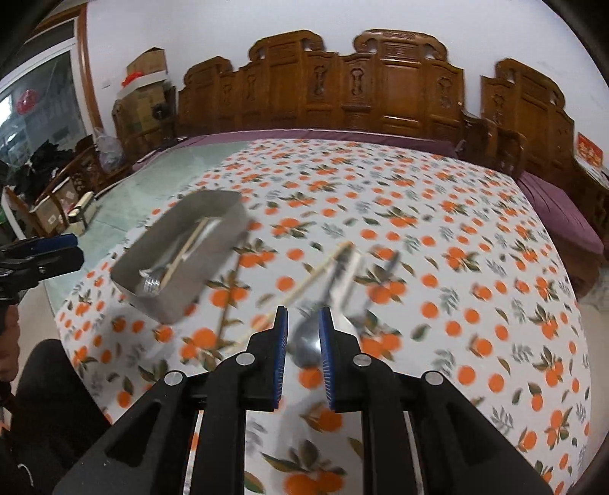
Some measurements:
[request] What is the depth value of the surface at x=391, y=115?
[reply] 102.5 cm
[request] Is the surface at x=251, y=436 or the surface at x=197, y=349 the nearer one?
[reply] the surface at x=251, y=436
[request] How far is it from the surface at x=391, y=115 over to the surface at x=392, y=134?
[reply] 10.7 cm
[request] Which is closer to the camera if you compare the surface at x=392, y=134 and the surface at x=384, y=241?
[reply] the surface at x=384, y=241
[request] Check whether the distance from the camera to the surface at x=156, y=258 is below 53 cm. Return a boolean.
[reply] true
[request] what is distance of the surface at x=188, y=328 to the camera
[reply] 23.1 cm
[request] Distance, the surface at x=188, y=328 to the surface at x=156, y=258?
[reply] 15.4 cm
